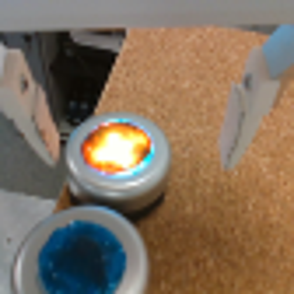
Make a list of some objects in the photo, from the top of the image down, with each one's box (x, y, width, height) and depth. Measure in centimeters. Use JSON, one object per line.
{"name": "round silver tin", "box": [66, 112, 106, 102], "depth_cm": 21.6}
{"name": "round silver tin", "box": [14, 206, 133, 88], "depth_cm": 17.9}

